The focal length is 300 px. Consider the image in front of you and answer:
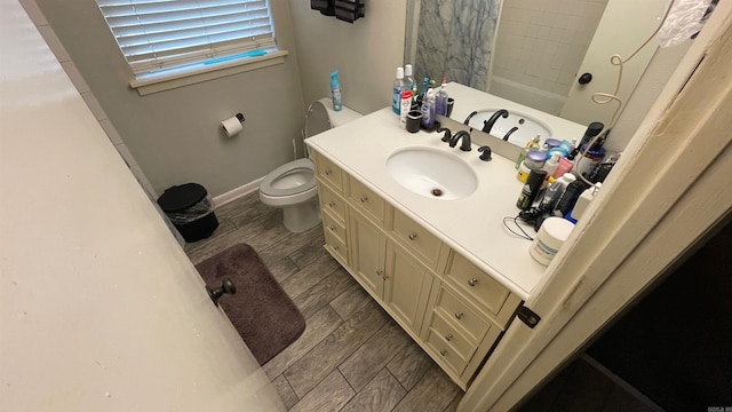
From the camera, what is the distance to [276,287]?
5.62 ft

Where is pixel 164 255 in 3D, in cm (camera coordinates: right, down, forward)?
(-35, 9, 52)

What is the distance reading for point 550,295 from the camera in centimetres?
57

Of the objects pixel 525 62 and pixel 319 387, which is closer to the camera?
pixel 525 62

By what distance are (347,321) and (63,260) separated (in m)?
1.45

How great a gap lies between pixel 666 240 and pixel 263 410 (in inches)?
34.1

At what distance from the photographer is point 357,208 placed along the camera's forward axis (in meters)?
1.29

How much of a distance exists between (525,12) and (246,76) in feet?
5.32

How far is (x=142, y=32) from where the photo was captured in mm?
1562

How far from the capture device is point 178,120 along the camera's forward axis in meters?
1.81

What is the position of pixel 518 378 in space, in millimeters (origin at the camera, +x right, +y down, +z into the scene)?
(392, 441, 760)

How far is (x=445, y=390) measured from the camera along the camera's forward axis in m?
1.32

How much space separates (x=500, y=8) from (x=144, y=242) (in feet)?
4.29

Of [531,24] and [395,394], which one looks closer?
[531,24]

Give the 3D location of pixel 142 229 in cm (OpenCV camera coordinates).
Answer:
(-36, 4, 47)

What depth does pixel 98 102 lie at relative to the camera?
5.04ft

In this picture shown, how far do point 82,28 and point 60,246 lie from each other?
71.1 inches

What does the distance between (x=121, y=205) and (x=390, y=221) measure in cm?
83

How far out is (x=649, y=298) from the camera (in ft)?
2.09

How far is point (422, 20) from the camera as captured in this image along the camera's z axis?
4.28ft

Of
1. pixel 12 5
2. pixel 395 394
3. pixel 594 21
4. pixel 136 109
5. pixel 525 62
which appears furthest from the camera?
pixel 136 109

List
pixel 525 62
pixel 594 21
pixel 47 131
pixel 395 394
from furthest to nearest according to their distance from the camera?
pixel 395 394 → pixel 525 62 → pixel 594 21 → pixel 47 131

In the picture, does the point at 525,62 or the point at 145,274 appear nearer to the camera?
the point at 145,274
